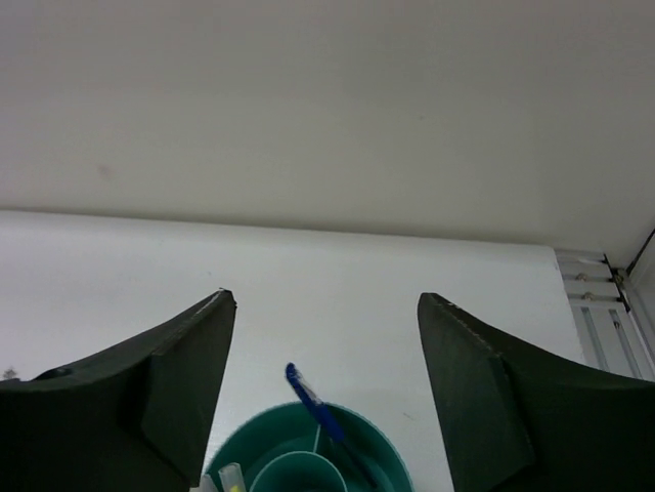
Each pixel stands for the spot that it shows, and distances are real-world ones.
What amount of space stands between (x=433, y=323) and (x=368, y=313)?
1.121ft

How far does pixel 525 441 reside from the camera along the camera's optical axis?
0.229 ft

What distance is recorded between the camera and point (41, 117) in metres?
0.505

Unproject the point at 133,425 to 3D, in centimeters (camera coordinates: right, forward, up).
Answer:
(-3.6, 7.6, -3.5)

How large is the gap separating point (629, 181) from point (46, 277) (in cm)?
73.4

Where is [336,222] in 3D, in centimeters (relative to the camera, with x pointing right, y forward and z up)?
(1.7, 55.9, 2.9)

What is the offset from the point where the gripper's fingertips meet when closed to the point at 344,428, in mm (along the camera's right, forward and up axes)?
(15, 155, -119)

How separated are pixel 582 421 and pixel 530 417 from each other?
0.049 ft

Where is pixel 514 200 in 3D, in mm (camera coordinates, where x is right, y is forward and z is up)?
(230, 484, 53)

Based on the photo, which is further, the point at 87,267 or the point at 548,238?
the point at 87,267

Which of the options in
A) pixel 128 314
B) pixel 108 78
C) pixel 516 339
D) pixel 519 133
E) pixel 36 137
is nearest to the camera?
pixel 516 339

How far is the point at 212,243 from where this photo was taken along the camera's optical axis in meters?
0.564

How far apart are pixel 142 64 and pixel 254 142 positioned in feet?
0.472

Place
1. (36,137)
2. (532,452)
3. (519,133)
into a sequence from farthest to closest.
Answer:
(36,137) > (519,133) > (532,452)

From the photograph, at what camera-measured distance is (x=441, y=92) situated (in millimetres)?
404

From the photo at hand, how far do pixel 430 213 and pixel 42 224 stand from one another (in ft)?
1.918

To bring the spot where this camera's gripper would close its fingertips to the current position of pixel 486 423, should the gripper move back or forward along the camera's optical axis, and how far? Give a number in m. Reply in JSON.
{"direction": "back", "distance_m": 0.062}

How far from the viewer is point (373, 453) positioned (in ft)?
0.980

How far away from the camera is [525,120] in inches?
16.14

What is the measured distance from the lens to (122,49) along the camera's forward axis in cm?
42.2

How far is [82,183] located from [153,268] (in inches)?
6.96

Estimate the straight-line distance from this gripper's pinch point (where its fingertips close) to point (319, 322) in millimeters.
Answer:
320

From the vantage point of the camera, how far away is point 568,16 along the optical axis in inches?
13.31

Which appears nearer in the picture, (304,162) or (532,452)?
(532,452)

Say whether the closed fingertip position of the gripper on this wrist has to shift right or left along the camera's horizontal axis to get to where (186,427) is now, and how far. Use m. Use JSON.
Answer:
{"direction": "left", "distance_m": 0.036}

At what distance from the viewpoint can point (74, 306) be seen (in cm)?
50.5

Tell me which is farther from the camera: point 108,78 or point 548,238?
point 548,238
